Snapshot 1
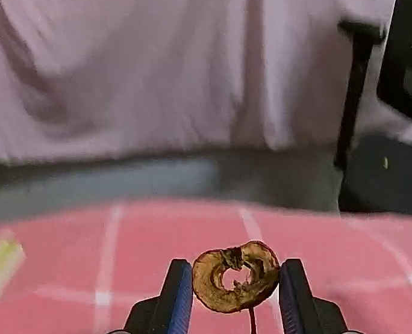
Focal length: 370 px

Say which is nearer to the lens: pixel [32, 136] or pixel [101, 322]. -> pixel [101, 322]
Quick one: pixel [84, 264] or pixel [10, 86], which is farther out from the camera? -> pixel [10, 86]
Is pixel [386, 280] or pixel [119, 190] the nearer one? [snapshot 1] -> pixel [386, 280]
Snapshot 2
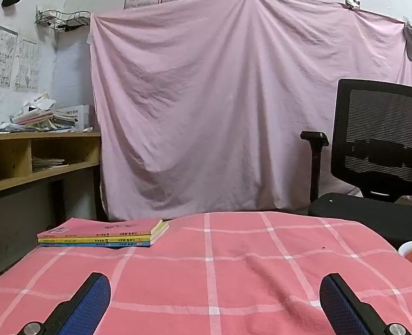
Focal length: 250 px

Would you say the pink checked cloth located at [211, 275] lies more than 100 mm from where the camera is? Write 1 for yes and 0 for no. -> 1
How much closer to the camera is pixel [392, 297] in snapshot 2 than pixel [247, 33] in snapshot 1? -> 688 mm
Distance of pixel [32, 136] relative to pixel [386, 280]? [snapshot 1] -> 949 mm
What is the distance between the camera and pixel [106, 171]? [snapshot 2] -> 1141 mm
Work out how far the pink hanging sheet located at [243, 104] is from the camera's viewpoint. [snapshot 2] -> 1157 mm
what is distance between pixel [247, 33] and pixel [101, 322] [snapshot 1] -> 820 mm
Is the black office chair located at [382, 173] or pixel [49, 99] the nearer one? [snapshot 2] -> the black office chair located at [382, 173]
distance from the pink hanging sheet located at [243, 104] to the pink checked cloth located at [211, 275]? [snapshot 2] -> 1002 mm
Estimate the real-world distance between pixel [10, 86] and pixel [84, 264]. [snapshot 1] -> 822 mm
